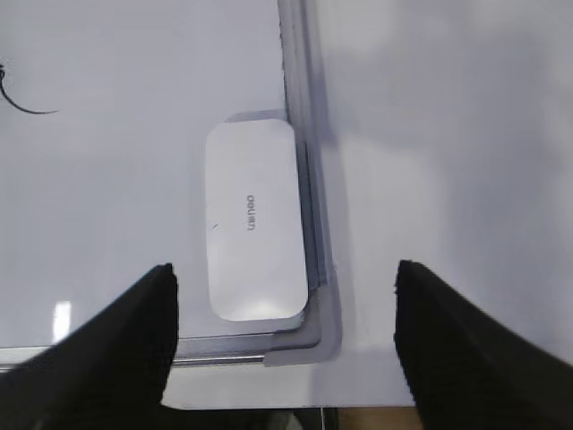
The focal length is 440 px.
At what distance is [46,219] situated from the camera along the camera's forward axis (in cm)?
33.2

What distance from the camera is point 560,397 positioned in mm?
63

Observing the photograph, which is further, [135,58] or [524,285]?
[135,58]

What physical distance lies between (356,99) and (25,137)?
0.856 feet

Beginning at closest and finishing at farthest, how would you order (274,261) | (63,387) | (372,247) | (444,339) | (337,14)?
(63,387) < (444,339) < (274,261) < (372,247) < (337,14)

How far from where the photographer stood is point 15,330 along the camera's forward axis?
0.315 m

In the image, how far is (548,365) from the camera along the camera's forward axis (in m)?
0.072

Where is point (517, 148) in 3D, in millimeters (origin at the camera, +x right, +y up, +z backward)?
(160, 35, -310)

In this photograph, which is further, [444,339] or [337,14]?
[337,14]

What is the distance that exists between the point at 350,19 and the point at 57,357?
13.15 inches

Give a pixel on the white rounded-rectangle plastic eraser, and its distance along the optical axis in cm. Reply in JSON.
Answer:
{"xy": [255, 219], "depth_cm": 27.6}

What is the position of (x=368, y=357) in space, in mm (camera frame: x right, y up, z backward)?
(52, -104, -289)

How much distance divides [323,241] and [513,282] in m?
0.126

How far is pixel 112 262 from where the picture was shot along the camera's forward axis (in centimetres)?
31.8

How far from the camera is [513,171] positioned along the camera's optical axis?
30.6cm

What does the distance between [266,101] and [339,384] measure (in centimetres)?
20.6

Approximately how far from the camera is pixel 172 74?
34.9cm

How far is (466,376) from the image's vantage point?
0.079 m
